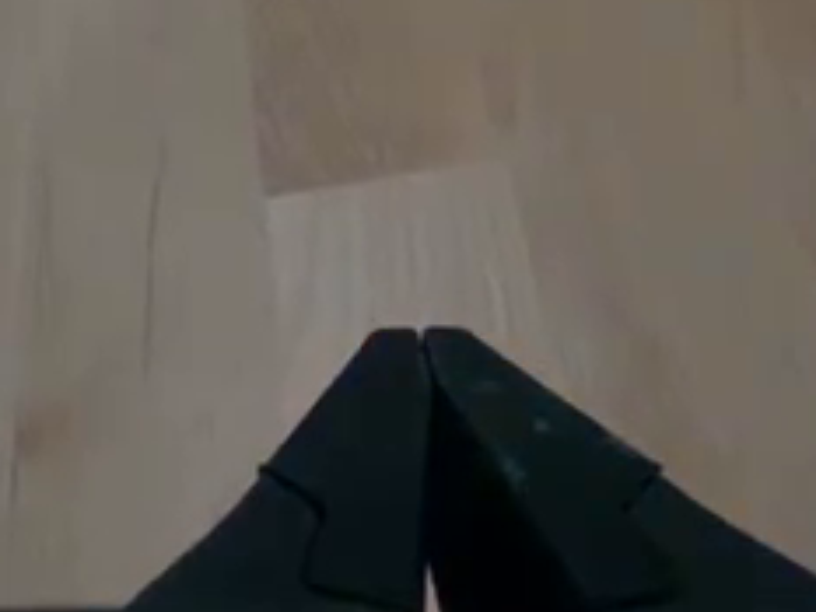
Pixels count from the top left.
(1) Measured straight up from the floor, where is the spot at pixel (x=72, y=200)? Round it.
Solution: 0 cm.
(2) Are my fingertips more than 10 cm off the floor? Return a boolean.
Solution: False.
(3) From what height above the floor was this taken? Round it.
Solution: 16 cm.
